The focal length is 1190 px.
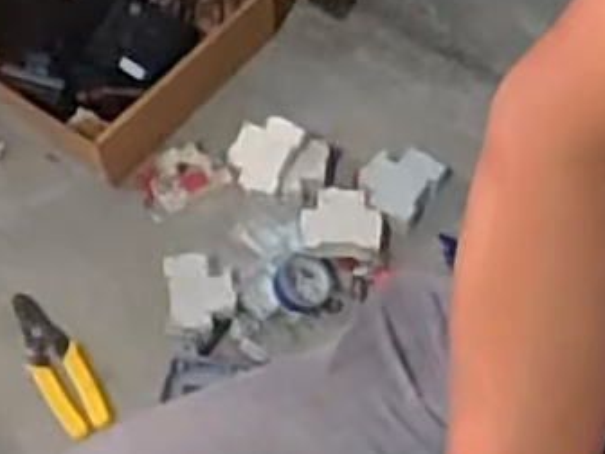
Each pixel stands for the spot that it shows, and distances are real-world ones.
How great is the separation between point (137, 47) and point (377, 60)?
0.829 feet

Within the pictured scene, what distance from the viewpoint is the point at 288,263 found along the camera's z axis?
1.145 meters

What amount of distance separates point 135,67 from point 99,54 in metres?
0.048

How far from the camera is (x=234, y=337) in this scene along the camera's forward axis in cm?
112.2

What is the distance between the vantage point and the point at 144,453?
2.081 ft

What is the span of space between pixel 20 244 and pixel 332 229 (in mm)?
319

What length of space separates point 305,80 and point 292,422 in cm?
68.1

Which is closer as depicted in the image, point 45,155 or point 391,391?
point 391,391

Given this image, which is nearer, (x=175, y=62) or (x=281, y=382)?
(x=281, y=382)

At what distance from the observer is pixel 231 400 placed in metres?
0.650

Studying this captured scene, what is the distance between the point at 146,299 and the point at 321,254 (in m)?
0.174

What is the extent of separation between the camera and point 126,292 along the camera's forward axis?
3.766ft

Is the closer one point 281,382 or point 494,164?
point 494,164

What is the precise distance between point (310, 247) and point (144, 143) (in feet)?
0.720

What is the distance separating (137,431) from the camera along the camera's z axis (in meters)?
0.648

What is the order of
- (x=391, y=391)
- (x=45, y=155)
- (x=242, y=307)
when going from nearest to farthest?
1. (x=391, y=391)
2. (x=242, y=307)
3. (x=45, y=155)

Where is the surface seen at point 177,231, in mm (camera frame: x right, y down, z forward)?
(-125, 4, 1180)

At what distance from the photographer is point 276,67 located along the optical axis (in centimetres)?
124.9

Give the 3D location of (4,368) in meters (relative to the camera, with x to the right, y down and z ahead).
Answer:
(-0.287, 0.136, 1.128)

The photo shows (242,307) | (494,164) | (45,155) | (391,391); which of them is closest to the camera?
(494,164)

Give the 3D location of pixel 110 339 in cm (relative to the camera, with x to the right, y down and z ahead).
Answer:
(-18.4, 10.8, 112.9)

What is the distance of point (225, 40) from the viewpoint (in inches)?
47.99

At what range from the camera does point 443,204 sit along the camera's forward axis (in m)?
1.179
